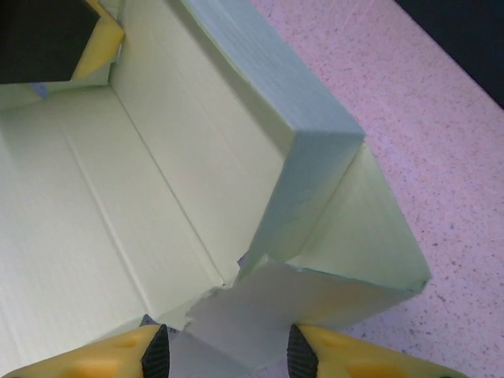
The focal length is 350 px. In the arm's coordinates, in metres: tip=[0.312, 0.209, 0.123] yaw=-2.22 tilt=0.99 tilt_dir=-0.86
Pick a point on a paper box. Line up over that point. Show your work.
Paper box: pixel (105, 206)
Going straight down, the gripper lands at: (167, 372)
Offset right in the image ≈ -0.044 m
Offset up in the image ≈ 0.077 m
Image right, in the arm's axes = (cos(yaw), sin(yaw)) = (cos(-2.22), sin(-2.22)) = (-0.605, -0.797)
Image up, in the arm's axes = (-sin(yaw), cos(yaw)) = (0.797, -0.605)
Move = offset right × image right + offset up × image up = -0.044 × (-0.605, -0.797) + 0.077 × (0.797, -0.605) = (0.088, -0.012) m
Target = tip + move = (0.312, 0.209) + (0.088, -0.012) = (0.400, 0.197) m
Length of the move = √(0.088² + (-0.012)²) = 0.089 m
Lined up before the move (within 0.02 m)? 0.089 ≥ 0.02, so no
